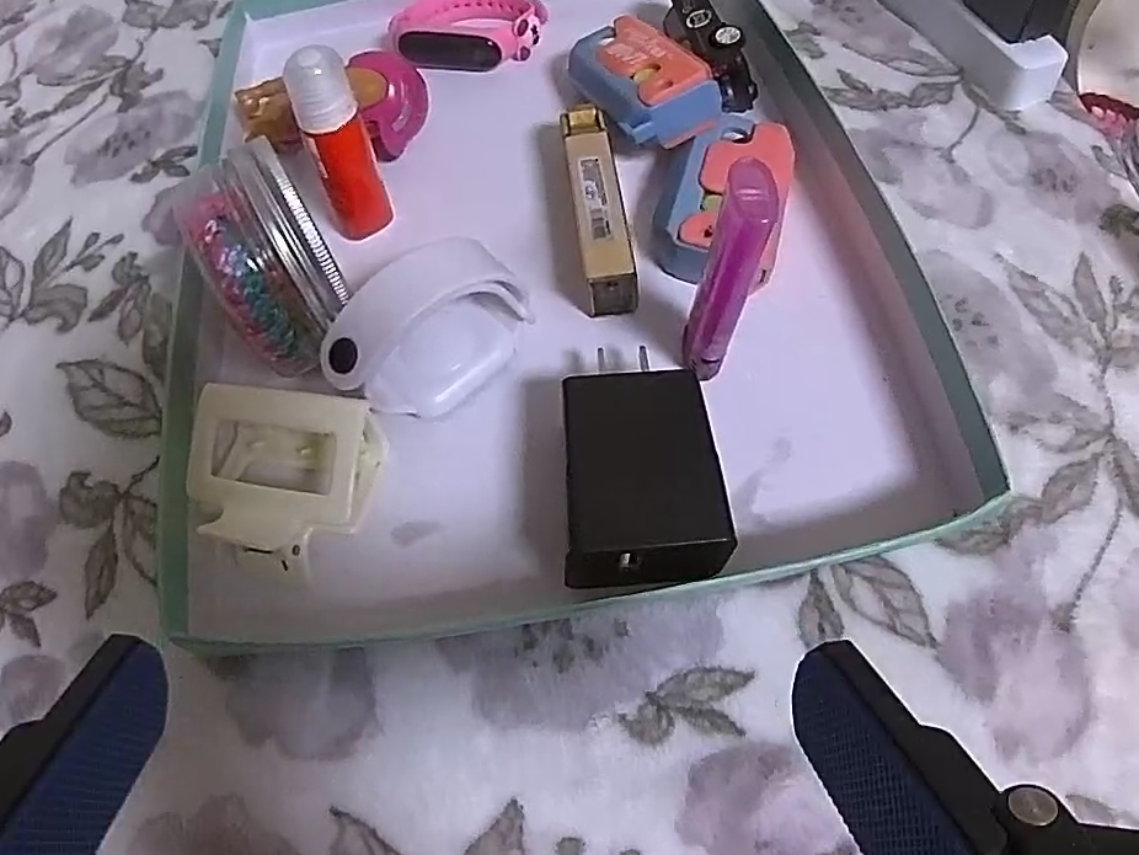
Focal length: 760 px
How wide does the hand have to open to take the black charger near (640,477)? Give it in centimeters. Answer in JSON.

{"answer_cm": 4.0}

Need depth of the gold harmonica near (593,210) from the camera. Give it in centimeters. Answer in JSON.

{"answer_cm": 23.2}

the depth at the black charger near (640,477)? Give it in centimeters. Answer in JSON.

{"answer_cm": 18.4}

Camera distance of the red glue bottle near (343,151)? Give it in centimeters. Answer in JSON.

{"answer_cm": 22.7}

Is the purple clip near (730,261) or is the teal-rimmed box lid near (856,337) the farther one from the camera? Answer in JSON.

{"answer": "teal-rimmed box lid"}

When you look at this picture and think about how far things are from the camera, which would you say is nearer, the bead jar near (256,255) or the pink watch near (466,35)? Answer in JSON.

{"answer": "bead jar"}

